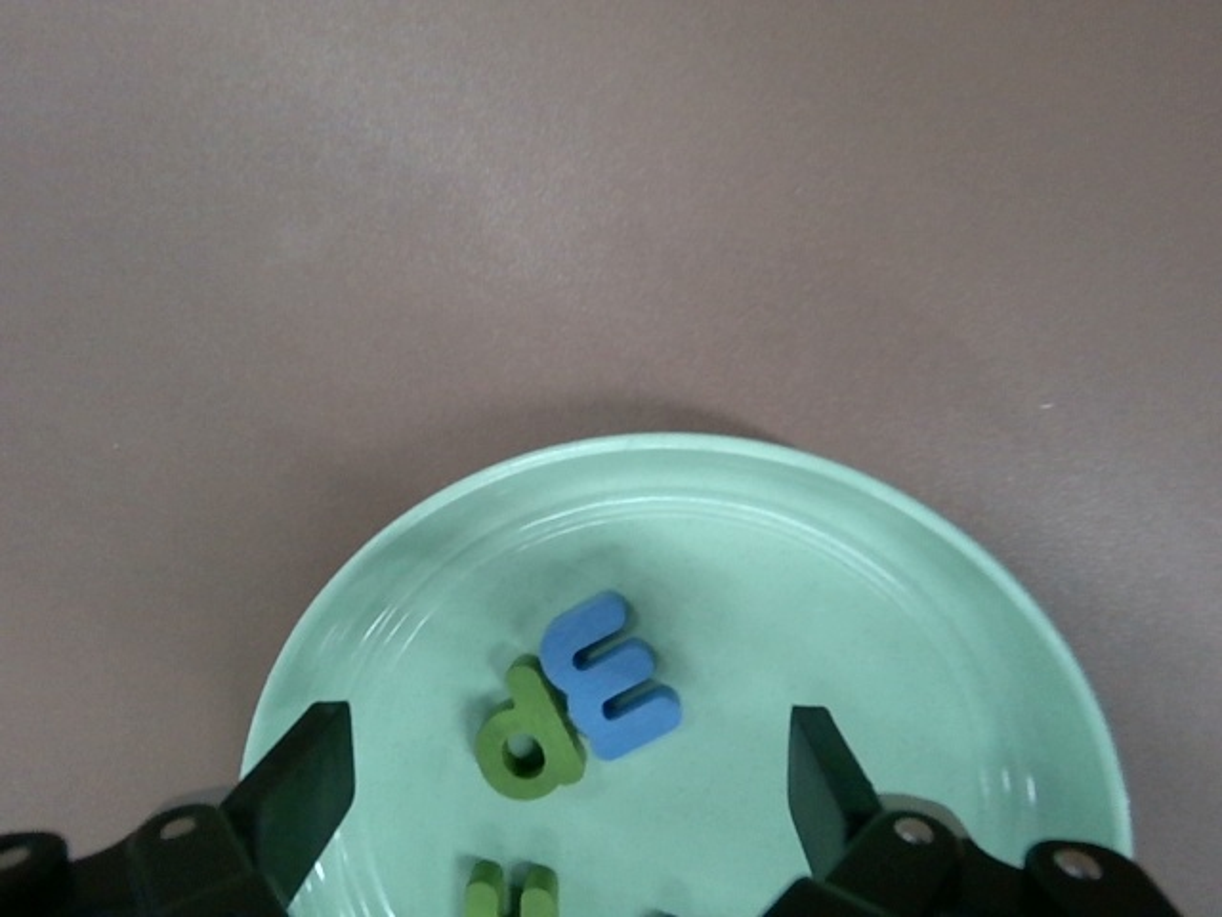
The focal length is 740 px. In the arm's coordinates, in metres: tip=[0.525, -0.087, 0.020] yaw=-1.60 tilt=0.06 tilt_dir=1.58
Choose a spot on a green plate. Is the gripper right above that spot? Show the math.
Green plate: pixel (787, 581)
Going straight down, the gripper lands at: (577, 720)
Error right in the picture ≈ 0.051 m
Error up in the picture ≈ 0.033 m
Picture right, in the arm's axes = (cos(yaw), sin(yaw)) = (cos(-1.60), sin(-1.60)) = (-0.029, -1.000)
Picture up, in the arm's axes = (-sin(yaw), cos(yaw)) = (1.000, -0.029)
Move = error right × picture right + error up × picture up = 0.051 × (-0.029, -1.000) + 0.033 × (1.000, -0.029) = (0.032, -0.052) m
New position = tip + move = (0.525, -0.087) + (0.032, -0.052) = (0.557, -0.139) m
Length of the move = √(0.032² + (-0.052)²) = 0.061 m
Lined up (within 0.02 m)? 0.061 ≥ 0.02, so no
